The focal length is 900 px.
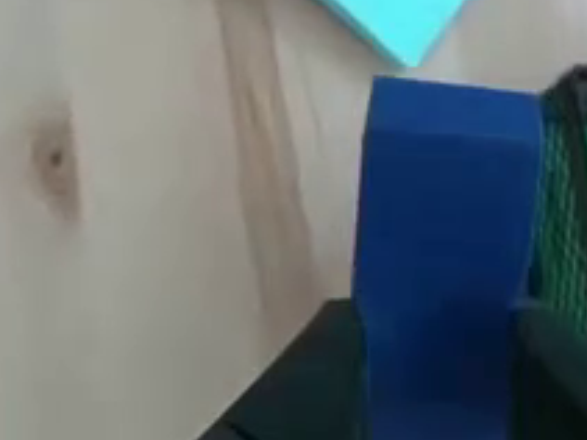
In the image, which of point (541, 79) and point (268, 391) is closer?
point (268, 391)

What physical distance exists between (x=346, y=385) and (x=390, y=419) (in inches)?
1.01

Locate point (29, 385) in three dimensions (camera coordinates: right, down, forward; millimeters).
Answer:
(-47, 29, 167)

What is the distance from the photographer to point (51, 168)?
0.18m

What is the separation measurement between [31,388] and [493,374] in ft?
0.31

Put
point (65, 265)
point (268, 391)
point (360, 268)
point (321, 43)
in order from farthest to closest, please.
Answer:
point (321, 43)
point (65, 265)
point (360, 268)
point (268, 391)

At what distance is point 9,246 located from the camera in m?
0.17

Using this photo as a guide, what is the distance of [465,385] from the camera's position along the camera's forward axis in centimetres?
10.3

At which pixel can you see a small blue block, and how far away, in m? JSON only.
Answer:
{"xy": [452, 291], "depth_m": 0.100}

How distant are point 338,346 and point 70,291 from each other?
0.10 metres

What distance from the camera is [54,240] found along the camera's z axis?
0.17m

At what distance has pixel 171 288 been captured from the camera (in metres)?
0.18

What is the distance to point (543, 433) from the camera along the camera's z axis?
0.09 meters

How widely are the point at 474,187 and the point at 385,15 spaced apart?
110 millimetres

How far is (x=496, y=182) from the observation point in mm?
97

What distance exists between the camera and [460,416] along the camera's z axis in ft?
0.34

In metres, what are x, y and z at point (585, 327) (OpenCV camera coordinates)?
(0.056, 0.020, 0.170)

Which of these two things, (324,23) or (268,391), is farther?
(324,23)
